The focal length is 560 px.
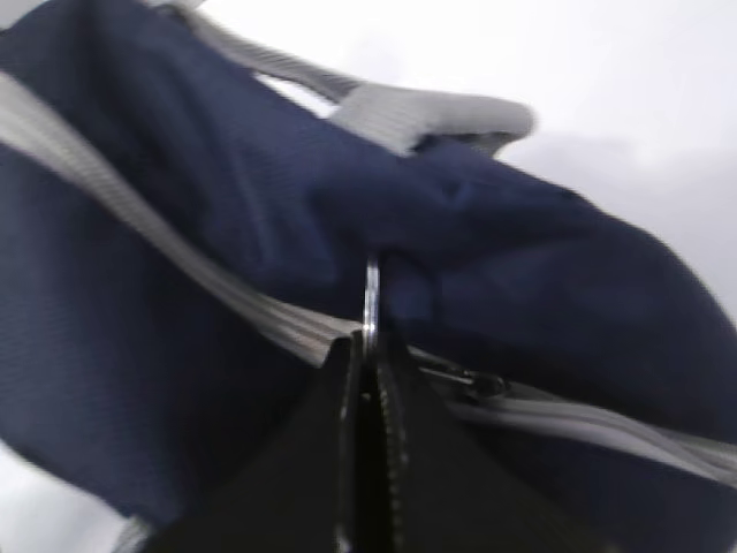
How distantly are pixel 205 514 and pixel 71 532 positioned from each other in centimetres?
33.8

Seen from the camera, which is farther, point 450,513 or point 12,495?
point 12,495

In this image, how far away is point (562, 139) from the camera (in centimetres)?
39.2

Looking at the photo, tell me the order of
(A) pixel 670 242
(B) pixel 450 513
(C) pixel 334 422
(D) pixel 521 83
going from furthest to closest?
(D) pixel 521 83 > (A) pixel 670 242 > (C) pixel 334 422 > (B) pixel 450 513

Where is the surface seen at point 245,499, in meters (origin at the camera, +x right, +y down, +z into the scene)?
(-0.014, 0.028, 0.065)

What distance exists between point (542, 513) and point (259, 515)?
0.101ft

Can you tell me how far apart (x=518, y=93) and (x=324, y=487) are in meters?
0.412

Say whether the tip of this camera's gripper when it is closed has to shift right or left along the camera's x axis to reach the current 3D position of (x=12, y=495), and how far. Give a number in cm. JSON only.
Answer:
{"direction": "left", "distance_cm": 22.5}

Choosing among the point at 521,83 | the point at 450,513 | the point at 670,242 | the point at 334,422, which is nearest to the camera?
the point at 450,513

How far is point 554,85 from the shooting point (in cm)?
42.6

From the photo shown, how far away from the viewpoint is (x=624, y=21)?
1.457 feet

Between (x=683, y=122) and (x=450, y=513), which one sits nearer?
(x=450, y=513)

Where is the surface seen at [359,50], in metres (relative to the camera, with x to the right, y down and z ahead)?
(-0.010, -0.192, 0.530)

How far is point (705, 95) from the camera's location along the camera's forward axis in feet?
1.241

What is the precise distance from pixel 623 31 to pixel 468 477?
0.456 metres

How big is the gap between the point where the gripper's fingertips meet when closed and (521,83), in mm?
374

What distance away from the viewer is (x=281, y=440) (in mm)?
79

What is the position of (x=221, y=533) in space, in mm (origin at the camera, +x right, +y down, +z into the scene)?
(-15, 28, 58)

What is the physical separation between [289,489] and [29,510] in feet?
1.207

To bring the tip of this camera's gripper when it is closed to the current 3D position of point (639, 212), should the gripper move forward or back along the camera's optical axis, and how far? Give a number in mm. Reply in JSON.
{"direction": "forward", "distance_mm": 219}

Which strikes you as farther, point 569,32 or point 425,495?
point 569,32

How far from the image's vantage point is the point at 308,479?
2.74 inches

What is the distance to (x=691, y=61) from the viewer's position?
15.70 inches

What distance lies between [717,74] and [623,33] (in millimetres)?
81

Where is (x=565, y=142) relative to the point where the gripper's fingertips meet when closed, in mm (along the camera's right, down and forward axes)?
(135, -103, 269)

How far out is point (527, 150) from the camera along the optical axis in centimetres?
39.5

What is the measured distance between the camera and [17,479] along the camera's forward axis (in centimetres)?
36.3
